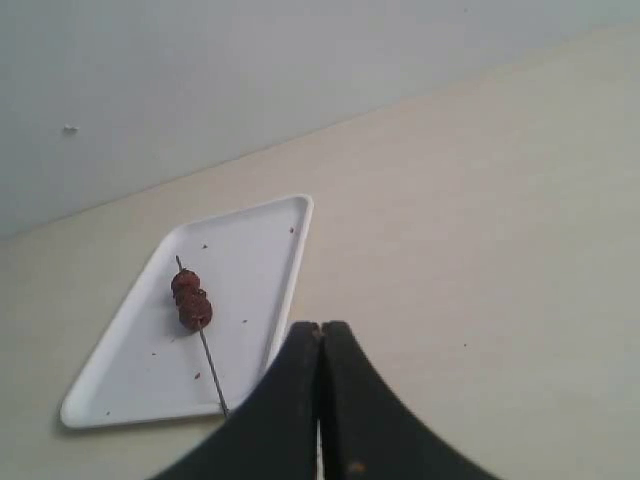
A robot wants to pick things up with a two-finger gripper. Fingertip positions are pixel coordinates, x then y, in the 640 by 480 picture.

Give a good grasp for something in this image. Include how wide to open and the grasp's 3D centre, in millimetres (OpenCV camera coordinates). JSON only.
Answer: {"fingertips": [[171, 326], [222, 297]], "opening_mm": 50, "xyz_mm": [-109, 81, 442]}

